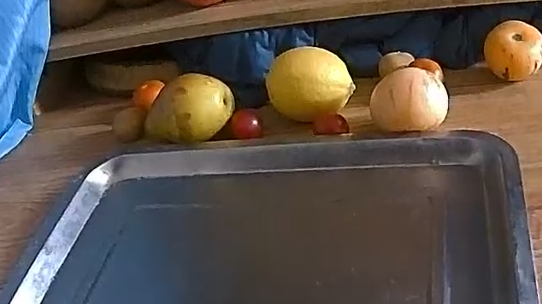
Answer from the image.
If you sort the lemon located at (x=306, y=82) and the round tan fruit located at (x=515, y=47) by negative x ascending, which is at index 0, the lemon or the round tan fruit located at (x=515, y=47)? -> the round tan fruit
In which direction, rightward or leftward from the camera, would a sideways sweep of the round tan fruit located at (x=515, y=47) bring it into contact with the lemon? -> leftward
